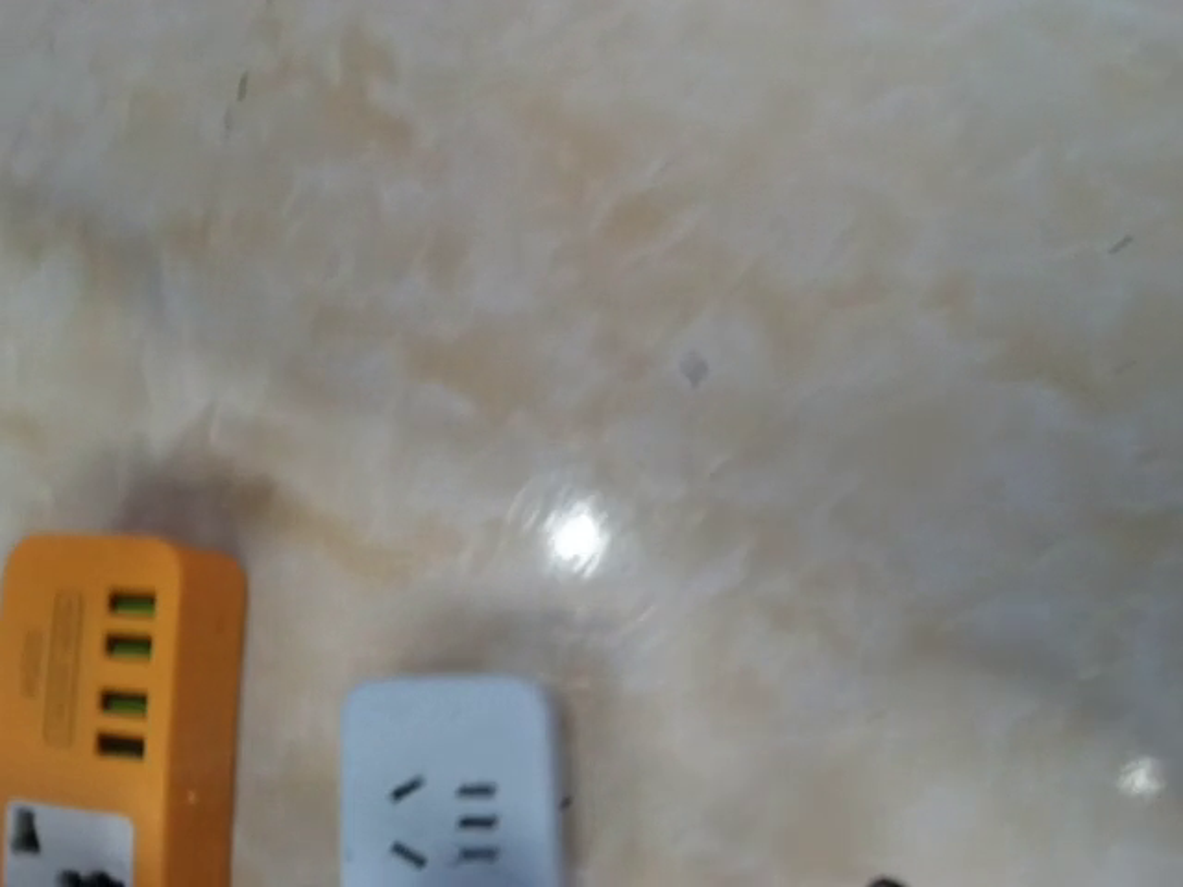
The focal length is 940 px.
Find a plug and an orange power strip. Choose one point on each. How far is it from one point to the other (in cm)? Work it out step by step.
Plug: pixel (450, 758), depth: about 18.3 cm
Orange power strip: pixel (121, 627), depth: about 19.1 cm
Offset across the image: about 7.7 cm
Depth offset = 19.1 - 18.3 = 0.8 cm
Distance = sqrt(offset across the image^2 + depth offset^2) = sqrt(7.7^2 + 0.8^2) = 7.7 cm
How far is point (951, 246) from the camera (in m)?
0.230
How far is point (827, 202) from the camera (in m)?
0.236
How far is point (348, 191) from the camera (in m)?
0.250
